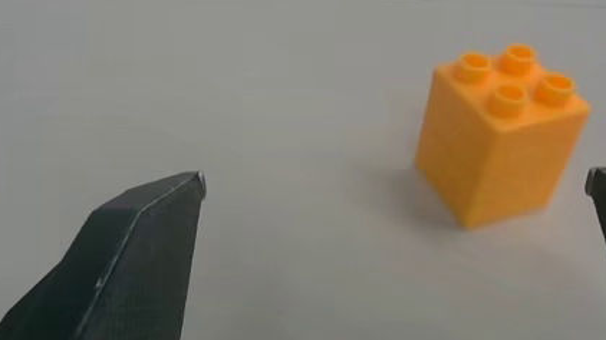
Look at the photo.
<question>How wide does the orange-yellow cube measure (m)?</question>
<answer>roughly 0.040 meters</answer>
